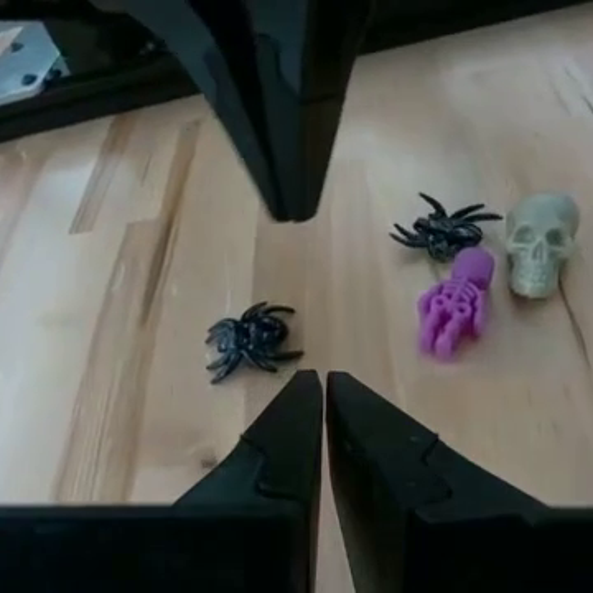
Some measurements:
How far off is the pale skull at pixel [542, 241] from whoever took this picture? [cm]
approximately 14.6 centimeters
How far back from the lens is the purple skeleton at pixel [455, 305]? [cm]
approximately 14.6 centimeters
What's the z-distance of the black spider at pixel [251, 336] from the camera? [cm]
approximately 16.7 centimeters
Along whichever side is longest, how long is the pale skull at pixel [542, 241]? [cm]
approximately 3.0 centimeters
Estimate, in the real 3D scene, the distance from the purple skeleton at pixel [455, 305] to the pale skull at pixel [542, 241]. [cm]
approximately 3.0 centimeters
